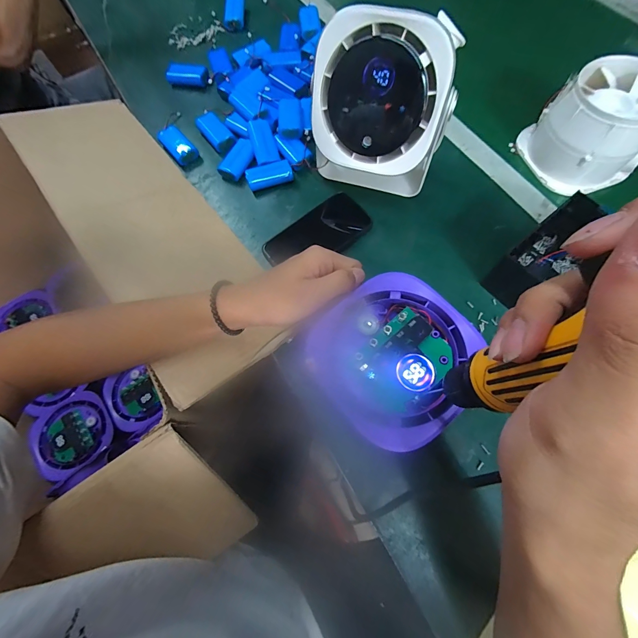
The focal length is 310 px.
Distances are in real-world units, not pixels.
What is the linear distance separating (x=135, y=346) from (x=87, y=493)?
146mm

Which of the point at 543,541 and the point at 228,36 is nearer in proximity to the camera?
the point at 543,541

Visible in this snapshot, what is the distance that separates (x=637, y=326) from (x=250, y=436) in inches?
20.92

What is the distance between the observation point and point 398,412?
0.263 m

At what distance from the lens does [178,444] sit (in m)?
0.315

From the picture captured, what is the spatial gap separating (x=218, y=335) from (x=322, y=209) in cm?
29.0

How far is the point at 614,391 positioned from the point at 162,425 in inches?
13.35

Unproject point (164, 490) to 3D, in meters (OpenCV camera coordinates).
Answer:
(-0.162, 0.180, 0.326)

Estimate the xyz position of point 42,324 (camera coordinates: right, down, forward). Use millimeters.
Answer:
(-253, 5, 284)

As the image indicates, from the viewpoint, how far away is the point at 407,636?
42.9 centimetres

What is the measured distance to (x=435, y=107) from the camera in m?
0.320

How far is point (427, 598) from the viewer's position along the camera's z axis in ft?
0.964

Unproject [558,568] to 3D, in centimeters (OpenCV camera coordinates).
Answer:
(9.1, 9.5, 11.8)

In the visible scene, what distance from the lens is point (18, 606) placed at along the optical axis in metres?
0.198

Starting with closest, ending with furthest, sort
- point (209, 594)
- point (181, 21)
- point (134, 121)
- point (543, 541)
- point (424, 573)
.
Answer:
point (543, 541) → point (424, 573) → point (209, 594) → point (134, 121) → point (181, 21)

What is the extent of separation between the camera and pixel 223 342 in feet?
1.178

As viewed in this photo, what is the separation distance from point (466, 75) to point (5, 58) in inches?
43.93

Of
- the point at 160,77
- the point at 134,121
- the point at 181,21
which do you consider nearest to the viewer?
the point at 134,121

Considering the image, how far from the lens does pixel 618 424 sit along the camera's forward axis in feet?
0.246

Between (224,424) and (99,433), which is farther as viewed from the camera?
(99,433)

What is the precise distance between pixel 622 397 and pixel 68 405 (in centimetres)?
81.1

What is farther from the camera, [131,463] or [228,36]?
[228,36]

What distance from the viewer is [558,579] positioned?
0.394ft
